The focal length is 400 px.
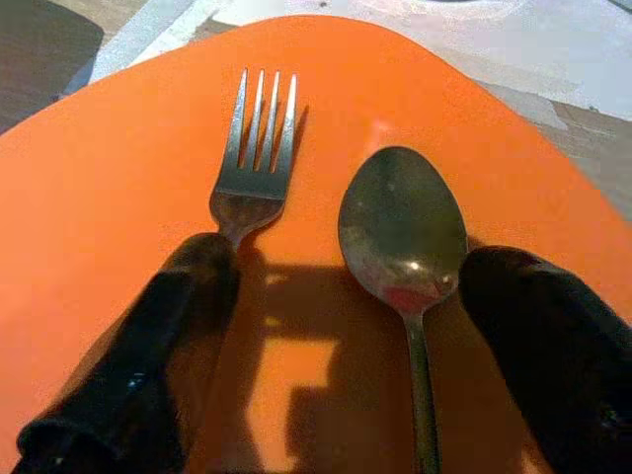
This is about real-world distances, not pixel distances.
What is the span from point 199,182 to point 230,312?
0.181 ft

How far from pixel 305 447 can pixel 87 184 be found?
9.7 cm

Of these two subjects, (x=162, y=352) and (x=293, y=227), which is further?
(x=293, y=227)

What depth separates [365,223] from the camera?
115 mm

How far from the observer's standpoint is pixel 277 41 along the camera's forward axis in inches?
6.18

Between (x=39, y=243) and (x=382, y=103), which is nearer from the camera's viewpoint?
(x=39, y=243)

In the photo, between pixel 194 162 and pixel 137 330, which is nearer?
pixel 137 330

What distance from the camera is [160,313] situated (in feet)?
0.213

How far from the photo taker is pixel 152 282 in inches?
2.87

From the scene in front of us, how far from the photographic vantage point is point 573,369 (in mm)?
66

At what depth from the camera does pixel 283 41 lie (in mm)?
158

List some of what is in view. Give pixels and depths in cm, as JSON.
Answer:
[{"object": "spoon", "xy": [404, 231], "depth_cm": 11.4}, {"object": "fork", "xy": [251, 182], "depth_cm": 12.7}]

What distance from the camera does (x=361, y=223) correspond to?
0.378 ft

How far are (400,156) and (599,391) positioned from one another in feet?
0.261

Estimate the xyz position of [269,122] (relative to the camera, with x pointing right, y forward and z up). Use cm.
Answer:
(-1.7, 13.9, 3.9)

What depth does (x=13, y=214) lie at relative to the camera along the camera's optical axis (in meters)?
0.111

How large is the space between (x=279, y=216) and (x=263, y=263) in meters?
0.017

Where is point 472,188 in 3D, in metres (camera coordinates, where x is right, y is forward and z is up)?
(0.054, 0.137, 0.015)
